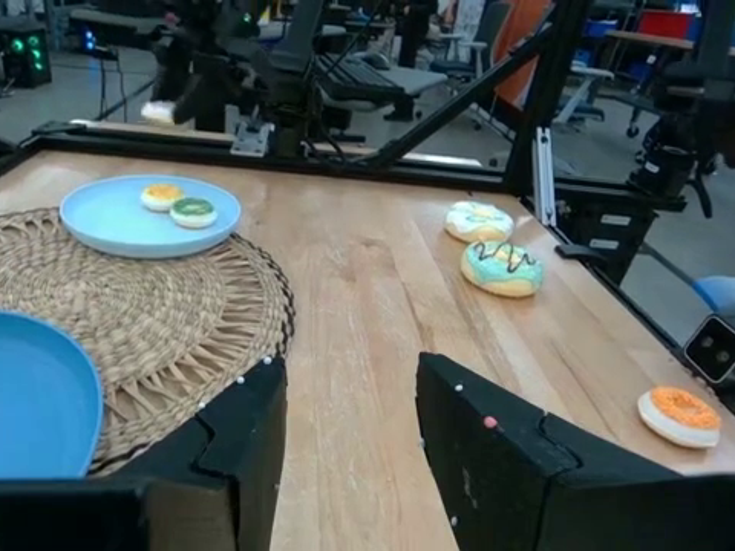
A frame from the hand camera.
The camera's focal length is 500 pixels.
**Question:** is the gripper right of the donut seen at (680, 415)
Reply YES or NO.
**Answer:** NO

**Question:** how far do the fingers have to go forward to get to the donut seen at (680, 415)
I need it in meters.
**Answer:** 0.191

